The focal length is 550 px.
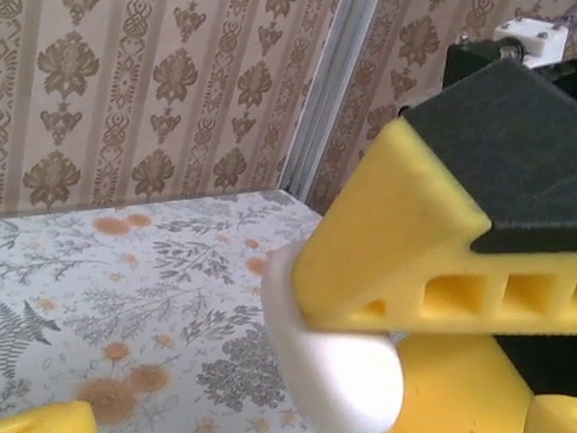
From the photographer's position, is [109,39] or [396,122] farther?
[109,39]

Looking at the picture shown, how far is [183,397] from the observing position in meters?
0.436

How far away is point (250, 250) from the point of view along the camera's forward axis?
0.688 meters

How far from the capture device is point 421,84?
0.802 metres

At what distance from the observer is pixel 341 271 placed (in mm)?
98

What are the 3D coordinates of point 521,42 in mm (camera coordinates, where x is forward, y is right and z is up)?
(179, 78, 58)

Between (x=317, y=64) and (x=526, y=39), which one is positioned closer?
(x=526, y=39)

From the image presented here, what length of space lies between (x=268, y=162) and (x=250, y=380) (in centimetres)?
49.8

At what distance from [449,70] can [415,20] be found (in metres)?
0.673

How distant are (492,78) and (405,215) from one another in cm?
4.1

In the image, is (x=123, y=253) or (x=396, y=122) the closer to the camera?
(x=396, y=122)

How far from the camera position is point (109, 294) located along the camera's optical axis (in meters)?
0.525

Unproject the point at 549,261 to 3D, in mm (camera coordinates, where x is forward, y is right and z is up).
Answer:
(82, 40, -7)

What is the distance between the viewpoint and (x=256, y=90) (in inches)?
31.88

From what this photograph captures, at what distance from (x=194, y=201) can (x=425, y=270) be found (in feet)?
2.281

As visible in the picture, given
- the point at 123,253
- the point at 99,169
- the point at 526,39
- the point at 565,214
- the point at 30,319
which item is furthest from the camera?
the point at 99,169

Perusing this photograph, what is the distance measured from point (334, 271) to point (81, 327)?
425mm

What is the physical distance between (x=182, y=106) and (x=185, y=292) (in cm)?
28.0

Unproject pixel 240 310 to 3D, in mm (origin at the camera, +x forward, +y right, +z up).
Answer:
(568, -49, -99)

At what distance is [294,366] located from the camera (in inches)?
4.11

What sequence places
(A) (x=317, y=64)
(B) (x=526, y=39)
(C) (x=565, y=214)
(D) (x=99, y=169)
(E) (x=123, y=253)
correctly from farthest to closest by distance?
(A) (x=317, y=64) → (D) (x=99, y=169) → (E) (x=123, y=253) → (B) (x=526, y=39) → (C) (x=565, y=214)

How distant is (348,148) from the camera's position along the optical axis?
2.949 ft

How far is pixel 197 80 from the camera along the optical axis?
72.5 centimetres
